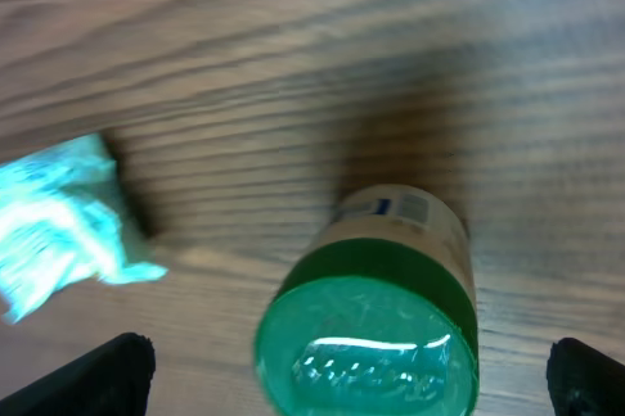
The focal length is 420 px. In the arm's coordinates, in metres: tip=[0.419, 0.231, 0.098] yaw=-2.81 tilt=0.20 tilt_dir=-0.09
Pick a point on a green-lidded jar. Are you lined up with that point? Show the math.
Green-lidded jar: at (368, 342)
Going straight down, the gripper lands at: (369, 311)
Error right in the image ≈ 0.000 m
Error up in the image ≈ -0.009 m
Image right, in the arm's axes = (cos(yaw), sin(yaw)) = (cos(-2.81), sin(-2.81)) = (-0.946, -0.326)
Image up, in the arm's axes = (-sin(yaw), cos(yaw)) = (0.326, -0.946)
Move = error right × image right + error up × image up = 0.000 × (-0.946, -0.326) + (-0.009) × (0.326, -0.946) = (-0.003, 0.009) m
Goal = tip + move = (0.419, 0.231) + (-0.003, 0.009) = (0.416, 0.240) m
Distance to move = √((-0.003)² + 0.009²) = 0.009 m
Lined up (within 0.02 m)? 0.009 < 0.02, so yes
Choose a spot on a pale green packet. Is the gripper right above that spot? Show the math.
Pale green packet: at (48, 231)
Going straight down, the gripper lands at: (369, 311)
Error right in the image ≈ -0.157 m
Error up in the image ≈ -0.013 m (measured parallel to the ground, though from here the point appears above the landing spot)
Image right, in the arm's axes = (cos(yaw), sin(yaw)) = (cos(-2.81), sin(-2.81)) = (-0.946, -0.326)
Image up, in the arm's axes = (-sin(yaw), cos(yaw)) = (0.326, -0.946)
Move = error right × image right + error up × image up = -0.157 × (-0.946, -0.326) + (-0.013) × (0.326, -0.946) = (0.144, 0.063) m
Goal = tip + move = (0.419, 0.231) + (0.144, 0.063) = (0.563, 0.294) m
Distance to move = √(0.144² + 0.063²) = 0.157 m
Lined up (within 0.02 m)? 0.157 ≥ 0.02, so no
